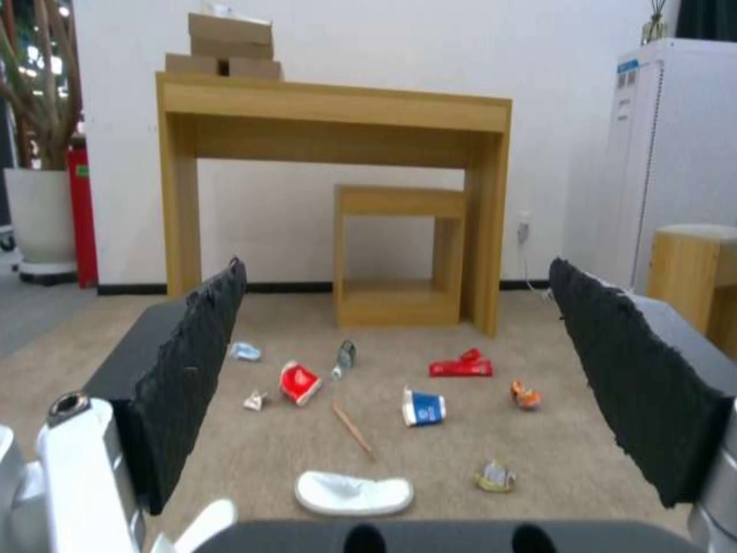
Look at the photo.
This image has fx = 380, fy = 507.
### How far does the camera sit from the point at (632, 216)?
177 cm

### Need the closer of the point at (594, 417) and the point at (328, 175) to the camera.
The point at (594, 417)

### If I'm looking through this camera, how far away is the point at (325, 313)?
182 cm

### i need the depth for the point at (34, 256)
201 cm

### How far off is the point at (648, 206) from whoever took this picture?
173 cm

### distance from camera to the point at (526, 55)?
210 cm

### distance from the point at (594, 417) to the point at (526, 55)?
162 cm

